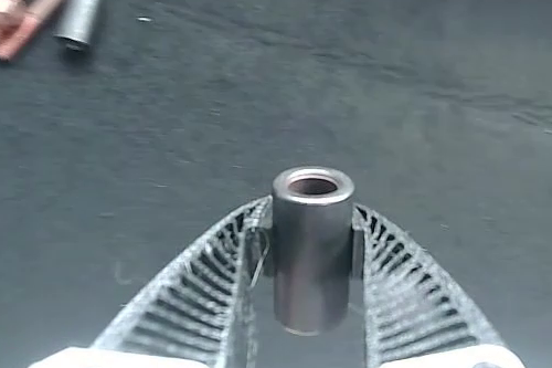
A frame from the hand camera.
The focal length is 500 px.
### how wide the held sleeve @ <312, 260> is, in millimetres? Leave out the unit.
21

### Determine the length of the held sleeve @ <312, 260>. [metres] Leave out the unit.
0.04

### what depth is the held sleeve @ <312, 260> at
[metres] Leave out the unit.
0.12

